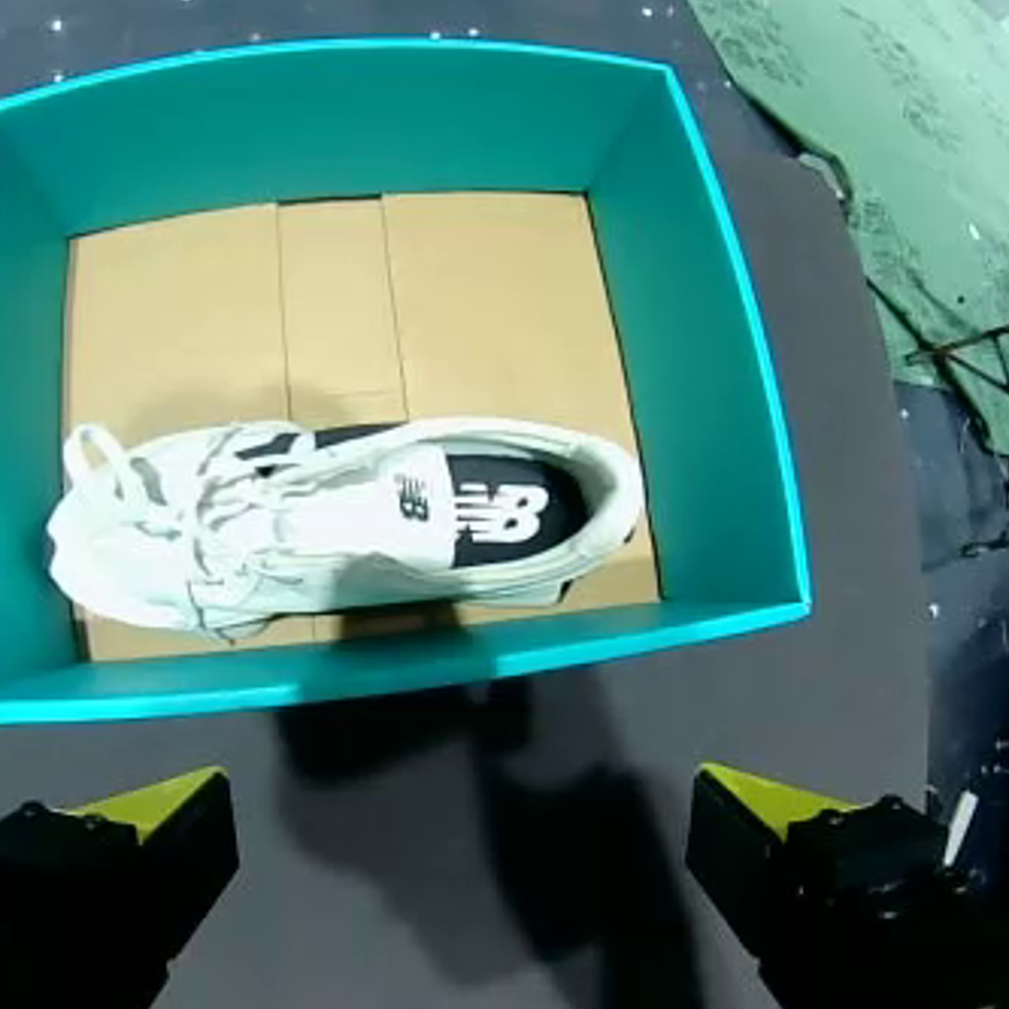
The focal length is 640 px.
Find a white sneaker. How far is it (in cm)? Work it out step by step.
Location: (222, 531)
Opposite edges: (343, 433), (346, 608)
Size in pixels = √((346 - 343)² + (608 - 433)²) = 175 px
Real size ≈ 7.5 cm
Distance = focal length · real size / size in pixels = 640 · 7.5 / 175 = 27.4 cm
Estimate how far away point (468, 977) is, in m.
0.354
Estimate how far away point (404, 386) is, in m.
0.367
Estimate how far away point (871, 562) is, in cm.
43.5
